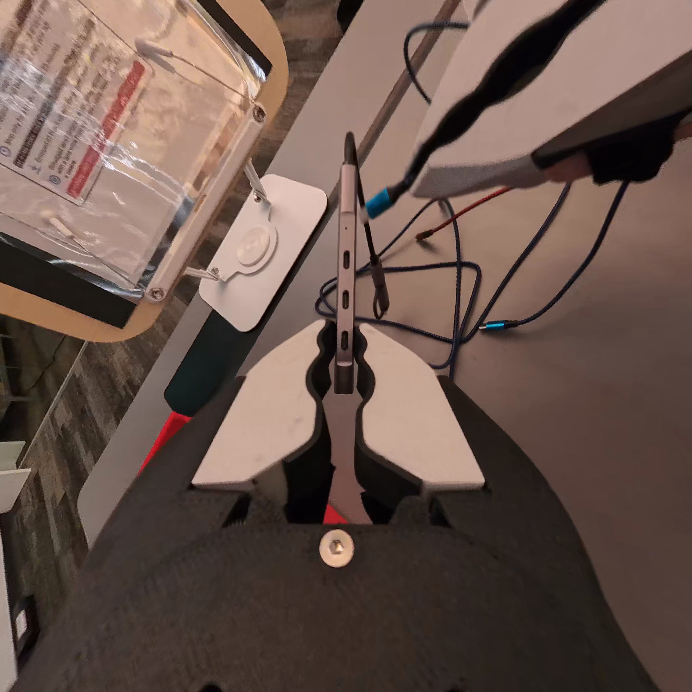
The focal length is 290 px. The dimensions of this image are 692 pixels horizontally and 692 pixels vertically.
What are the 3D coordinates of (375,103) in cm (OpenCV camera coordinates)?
(4.0, -32.7, 39.2)

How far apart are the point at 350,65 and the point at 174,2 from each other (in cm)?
29.3

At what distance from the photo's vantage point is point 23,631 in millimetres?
1754

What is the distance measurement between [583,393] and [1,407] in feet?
12.733

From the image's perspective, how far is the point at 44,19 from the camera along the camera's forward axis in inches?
7.78

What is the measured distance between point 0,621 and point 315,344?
10.662 feet

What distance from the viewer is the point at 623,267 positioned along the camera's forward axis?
0.745 ft

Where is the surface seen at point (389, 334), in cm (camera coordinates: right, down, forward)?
(4.6, -1.2, 30.9)

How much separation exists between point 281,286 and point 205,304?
15.5 centimetres

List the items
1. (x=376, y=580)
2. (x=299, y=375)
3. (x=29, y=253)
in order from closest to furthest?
(x=376, y=580) → (x=299, y=375) → (x=29, y=253)

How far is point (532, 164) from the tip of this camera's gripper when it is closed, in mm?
96

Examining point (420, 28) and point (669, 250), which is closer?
point (669, 250)

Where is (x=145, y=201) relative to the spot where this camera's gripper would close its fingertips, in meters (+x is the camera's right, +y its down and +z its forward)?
(-0.179, -0.120, 0.115)

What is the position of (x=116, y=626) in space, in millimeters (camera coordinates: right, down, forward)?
(-33, 40, 42)

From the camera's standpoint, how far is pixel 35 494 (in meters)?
2.206

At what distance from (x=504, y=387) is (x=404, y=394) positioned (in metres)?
0.199

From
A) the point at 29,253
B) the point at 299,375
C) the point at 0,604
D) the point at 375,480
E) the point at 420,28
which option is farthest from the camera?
the point at 0,604

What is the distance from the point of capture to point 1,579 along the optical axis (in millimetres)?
1979

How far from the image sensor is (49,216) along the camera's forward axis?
0.767 ft

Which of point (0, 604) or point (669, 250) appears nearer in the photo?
point (669, 250)

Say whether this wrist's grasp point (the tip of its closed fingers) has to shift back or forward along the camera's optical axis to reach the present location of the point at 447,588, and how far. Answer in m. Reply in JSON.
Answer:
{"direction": "back", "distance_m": 0.099}

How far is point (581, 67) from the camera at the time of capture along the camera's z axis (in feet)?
0.292

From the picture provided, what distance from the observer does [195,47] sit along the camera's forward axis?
0.238 metres

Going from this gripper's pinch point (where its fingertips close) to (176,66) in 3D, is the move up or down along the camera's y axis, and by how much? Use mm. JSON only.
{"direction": "up", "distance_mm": 219}

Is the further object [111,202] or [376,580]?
[111,202]

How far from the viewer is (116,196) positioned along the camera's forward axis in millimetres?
249

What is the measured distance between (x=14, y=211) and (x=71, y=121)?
3.23 inches
